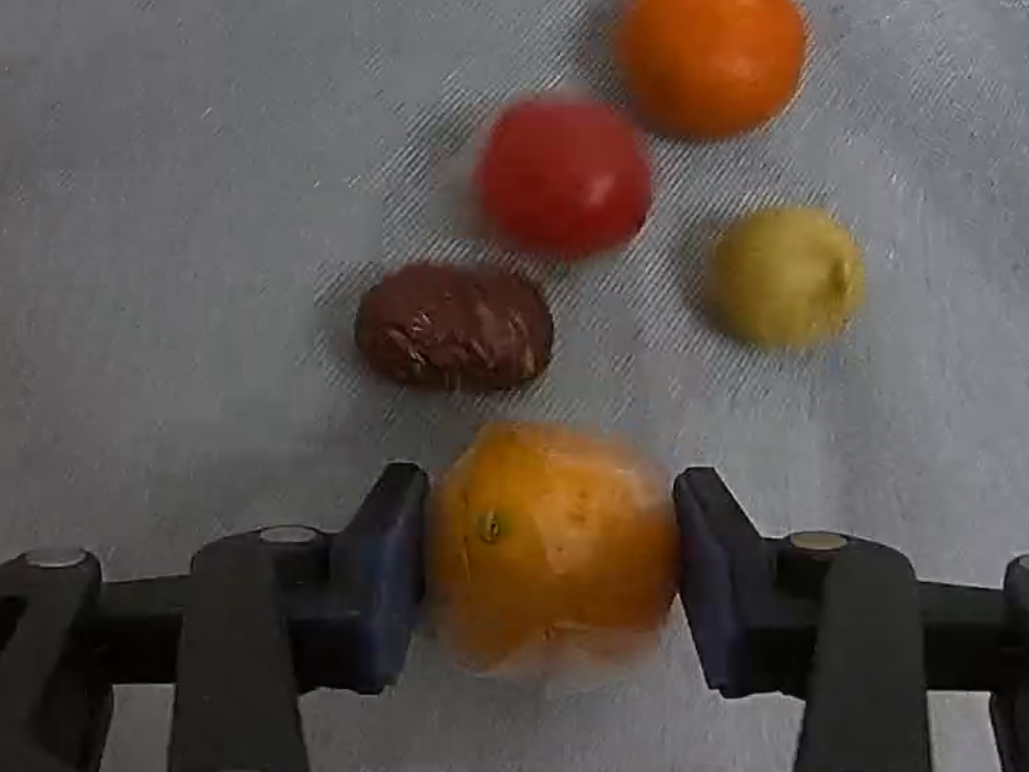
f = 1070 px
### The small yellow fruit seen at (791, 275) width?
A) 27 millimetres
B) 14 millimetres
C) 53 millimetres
A) 27 millimetres

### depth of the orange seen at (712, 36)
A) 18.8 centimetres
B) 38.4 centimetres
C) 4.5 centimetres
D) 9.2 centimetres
A) 18.8 centimetres

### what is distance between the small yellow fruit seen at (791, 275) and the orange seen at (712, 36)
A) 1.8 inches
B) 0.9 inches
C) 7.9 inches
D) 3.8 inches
A) 1.8 inches

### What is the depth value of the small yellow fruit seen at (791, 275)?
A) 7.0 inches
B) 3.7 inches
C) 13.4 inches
A) 7.0 inches

